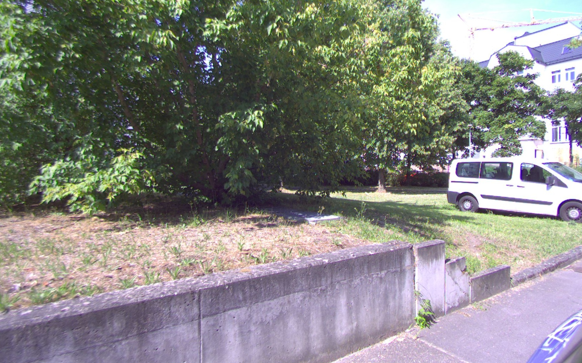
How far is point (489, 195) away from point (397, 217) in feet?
20.3

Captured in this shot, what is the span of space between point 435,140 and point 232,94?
1640 centimetres

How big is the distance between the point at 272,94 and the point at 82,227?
296 centimetres

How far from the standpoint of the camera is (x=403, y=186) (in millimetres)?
27803

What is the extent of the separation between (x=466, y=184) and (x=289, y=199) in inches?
289

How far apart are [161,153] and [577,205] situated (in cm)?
1076

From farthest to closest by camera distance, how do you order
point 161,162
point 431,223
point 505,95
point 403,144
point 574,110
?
1. point 505,95
2. point 574,110
3. point 403,144
4. point 431,223
5. point 161,162

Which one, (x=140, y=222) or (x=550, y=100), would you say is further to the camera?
(x=550, y=100)

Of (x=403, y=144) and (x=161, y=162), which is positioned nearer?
(x=161, y=162)

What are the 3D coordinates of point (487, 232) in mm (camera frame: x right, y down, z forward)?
(4032, 1009, 6852)

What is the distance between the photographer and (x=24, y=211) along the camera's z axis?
580cm

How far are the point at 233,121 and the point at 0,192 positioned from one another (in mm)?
4367

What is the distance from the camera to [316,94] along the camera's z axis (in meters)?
4.48

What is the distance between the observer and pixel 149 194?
5400 mm

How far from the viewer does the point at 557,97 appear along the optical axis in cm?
2200

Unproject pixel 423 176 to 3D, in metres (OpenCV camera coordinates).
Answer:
(11.07, -0.45, 27.72)

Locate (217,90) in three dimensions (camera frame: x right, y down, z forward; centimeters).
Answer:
(-124, -149, 560)

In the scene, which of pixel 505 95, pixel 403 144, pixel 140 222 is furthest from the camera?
pixel 505 95

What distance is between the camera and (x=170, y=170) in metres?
5.29

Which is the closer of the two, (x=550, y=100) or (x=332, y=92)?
(x=332, y=92)

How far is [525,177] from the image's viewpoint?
34.5 feet

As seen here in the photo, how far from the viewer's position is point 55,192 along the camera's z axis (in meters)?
3.67

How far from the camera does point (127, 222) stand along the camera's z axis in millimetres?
4402
